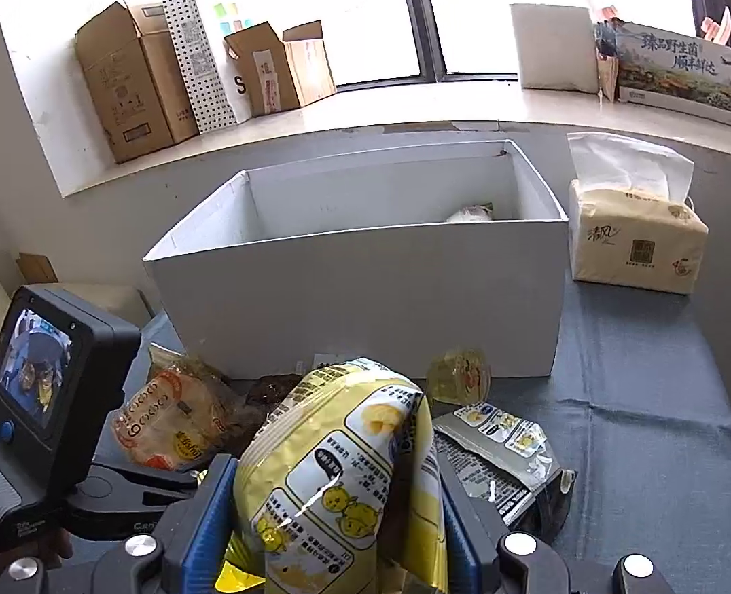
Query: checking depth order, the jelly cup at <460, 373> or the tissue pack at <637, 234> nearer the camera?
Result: the jelly cup
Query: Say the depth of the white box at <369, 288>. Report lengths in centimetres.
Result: 25.9 centimeters
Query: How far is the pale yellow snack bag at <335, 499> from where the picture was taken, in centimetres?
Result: 8.6 centimeters
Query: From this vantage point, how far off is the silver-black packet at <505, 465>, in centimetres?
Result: 17.6 centimeters
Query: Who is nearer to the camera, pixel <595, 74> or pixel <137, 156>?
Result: pixel <595, 74>
